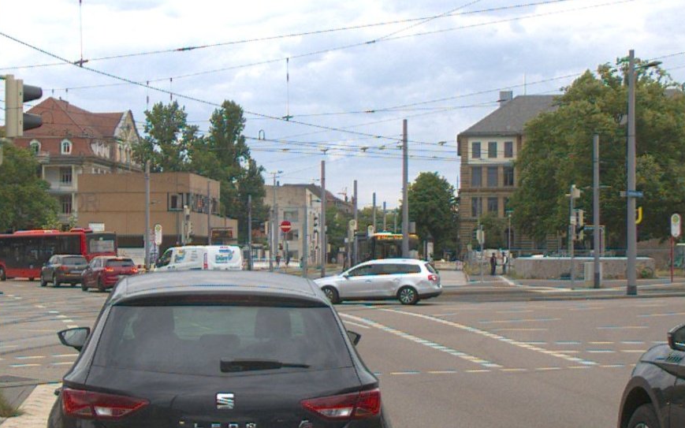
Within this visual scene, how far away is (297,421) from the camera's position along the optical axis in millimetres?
5646

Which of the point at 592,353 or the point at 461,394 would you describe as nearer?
the point at 461,394

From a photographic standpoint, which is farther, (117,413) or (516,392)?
(516,392)

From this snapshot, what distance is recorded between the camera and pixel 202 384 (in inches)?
221

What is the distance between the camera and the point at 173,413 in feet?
18.4

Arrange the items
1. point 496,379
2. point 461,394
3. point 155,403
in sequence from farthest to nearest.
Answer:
point 496,379, point 461,394, point 155,403

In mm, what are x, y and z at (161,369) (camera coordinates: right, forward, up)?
(-826, 5759, -676)

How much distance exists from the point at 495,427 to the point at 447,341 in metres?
12.6

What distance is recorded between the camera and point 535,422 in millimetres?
12708

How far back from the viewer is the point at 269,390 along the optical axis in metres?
5.69

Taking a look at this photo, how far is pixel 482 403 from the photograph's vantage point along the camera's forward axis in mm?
14341

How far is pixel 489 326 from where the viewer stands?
96.8 ft

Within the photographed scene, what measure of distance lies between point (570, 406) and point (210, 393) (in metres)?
9.42

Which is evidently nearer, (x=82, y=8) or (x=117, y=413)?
(x=117, y=413)

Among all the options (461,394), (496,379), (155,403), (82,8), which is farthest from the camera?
(82,8)

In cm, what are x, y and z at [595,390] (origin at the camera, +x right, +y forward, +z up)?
(317, 1628, -213)

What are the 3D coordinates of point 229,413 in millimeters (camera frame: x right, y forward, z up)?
(-504, 5637, -848)

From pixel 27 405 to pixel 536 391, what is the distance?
640 cm

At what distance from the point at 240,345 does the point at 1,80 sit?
737cm

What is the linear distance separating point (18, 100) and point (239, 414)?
23.8ft

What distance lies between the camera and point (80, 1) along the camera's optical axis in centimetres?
2716

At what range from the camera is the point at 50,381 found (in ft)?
50.4

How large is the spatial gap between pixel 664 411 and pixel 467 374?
11174 mm
